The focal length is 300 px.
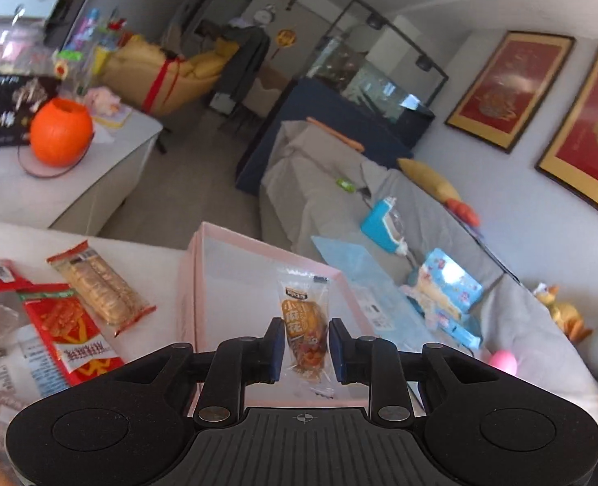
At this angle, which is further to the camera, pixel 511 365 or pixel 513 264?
pixel 513 264

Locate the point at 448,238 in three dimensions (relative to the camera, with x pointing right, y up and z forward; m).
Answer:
(0.687, 0.026, 1.289)

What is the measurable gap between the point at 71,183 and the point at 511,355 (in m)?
1.245

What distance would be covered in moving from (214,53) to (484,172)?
6.122 ft

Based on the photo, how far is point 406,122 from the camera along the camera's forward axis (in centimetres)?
208.1

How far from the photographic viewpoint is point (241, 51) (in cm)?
154.7

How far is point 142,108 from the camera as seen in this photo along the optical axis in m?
1.531

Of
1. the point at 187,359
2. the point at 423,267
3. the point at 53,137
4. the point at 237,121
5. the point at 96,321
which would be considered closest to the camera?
the point at 187,359

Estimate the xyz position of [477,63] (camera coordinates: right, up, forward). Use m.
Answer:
(1.393, 1.429, 1.786)

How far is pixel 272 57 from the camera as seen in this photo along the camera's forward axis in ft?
15.162

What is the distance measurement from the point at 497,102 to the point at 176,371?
2.166 metres

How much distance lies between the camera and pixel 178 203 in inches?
57.50

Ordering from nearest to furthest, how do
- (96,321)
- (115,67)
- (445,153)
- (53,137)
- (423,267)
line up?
(96,321), (53,137), (423,267), (115,67), (445,153)

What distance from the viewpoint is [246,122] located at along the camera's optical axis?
3503 mm

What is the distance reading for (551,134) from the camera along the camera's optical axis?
1128 millimetres

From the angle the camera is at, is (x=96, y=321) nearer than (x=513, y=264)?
Yes

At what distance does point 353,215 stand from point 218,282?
1.014 meters

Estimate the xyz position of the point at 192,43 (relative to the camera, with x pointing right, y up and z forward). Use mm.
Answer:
(-1908, 3572, 4366)

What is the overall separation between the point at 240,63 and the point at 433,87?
1593 mm

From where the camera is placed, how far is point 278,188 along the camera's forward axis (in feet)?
5.254

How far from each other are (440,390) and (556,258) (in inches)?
55.16

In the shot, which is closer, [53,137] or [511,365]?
[53,137]

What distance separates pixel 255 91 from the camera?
9.241ft
